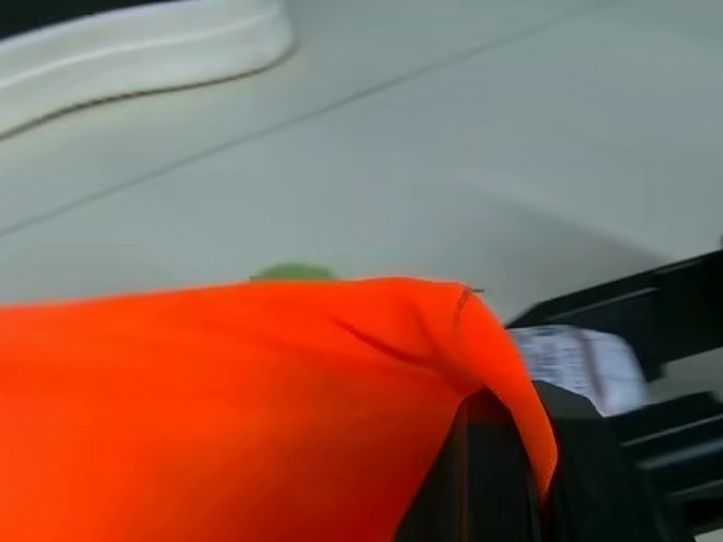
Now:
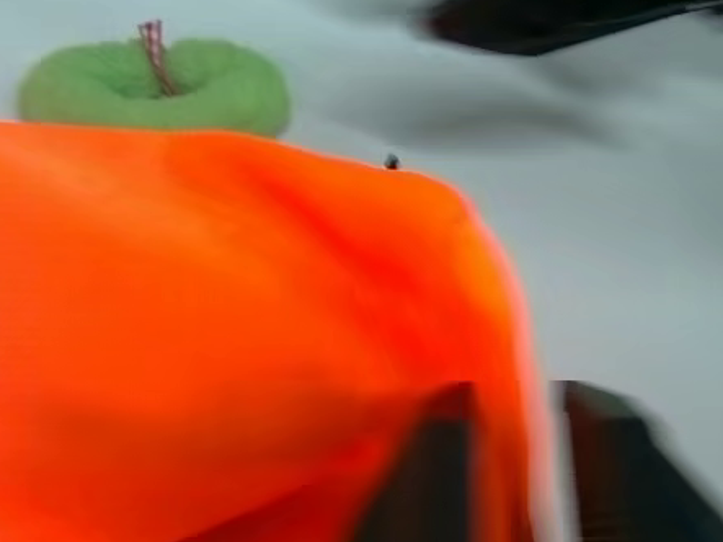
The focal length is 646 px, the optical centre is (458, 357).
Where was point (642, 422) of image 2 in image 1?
on the gripper
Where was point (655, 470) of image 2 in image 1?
on the gripper
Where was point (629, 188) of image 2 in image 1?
out of view
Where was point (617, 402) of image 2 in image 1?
on the gripper
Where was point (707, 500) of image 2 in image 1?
on the gripper
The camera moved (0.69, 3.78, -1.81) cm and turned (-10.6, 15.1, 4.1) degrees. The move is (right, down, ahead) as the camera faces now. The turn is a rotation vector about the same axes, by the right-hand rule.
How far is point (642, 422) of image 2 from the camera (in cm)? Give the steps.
In image 1: it moves with the camera, so can't triangulate
Depth ~ 8.4 cm
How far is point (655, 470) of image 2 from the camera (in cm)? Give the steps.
In image 1: it moves with the camera, so can't triangulate
Depth ~ 7.6 cm
